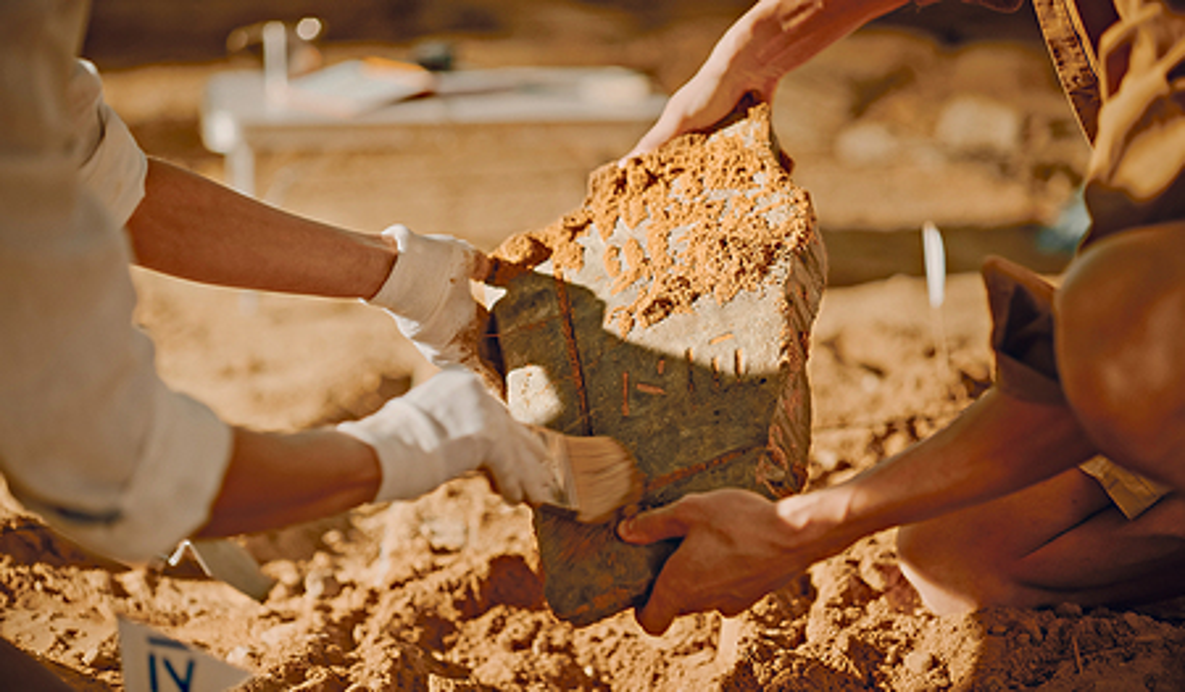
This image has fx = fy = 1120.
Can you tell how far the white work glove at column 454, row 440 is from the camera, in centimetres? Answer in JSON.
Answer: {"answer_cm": 83.9}
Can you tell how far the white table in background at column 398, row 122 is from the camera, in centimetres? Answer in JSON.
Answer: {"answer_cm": 230.7}
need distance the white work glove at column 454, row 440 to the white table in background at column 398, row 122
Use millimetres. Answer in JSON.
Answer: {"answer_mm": 1590}
